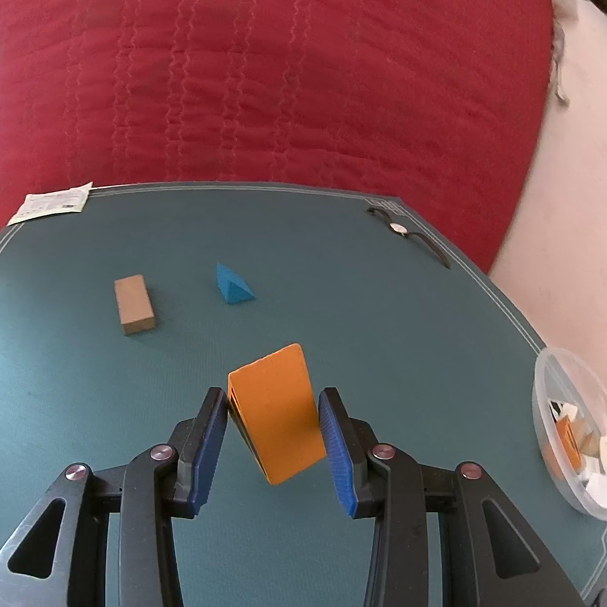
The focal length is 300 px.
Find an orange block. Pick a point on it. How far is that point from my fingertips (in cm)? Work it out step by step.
Where the fingertips would meet: at (274, 394), depth ≈ 13.1 cm
Orange block: at (269, 393), depth ≈ 10.6 cm
Forward = object depth − fingertip depth = 10.6 − 13.1 = -2.5 cm
Right of the fingertips ≈ -0.2 cm
Down from the fingertips ≈ -0.7 cm
Straight-line distance = √(forward² + right² + down²) = √((-2.5)² + (-0.2)² + (-0.7)²) = 2.6 cm
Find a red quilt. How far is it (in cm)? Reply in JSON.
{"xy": [407, 87], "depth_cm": 42.9}
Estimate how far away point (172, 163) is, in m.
0.468
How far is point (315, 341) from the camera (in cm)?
24.5
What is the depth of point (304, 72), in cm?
40.0
